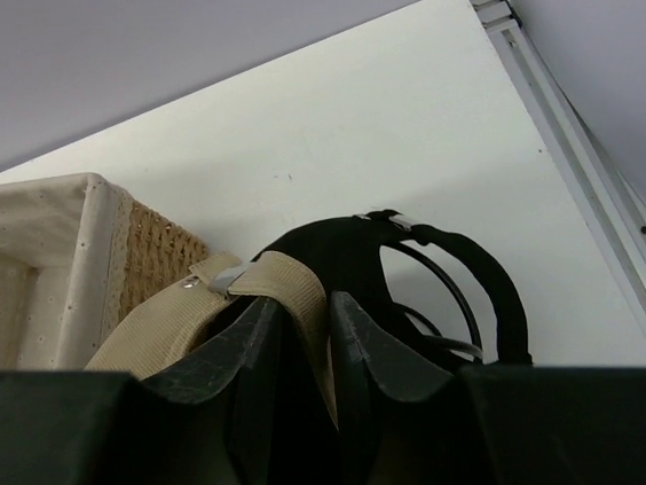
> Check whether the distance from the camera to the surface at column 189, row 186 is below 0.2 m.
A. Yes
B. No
B
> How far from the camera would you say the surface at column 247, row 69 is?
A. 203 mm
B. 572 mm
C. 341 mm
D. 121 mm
B
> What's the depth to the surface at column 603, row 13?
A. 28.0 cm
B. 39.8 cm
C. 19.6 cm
B
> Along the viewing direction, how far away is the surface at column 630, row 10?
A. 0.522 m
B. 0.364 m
B
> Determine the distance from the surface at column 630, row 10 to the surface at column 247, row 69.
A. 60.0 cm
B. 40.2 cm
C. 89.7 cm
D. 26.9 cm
B
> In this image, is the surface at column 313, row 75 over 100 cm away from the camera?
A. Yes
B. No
B
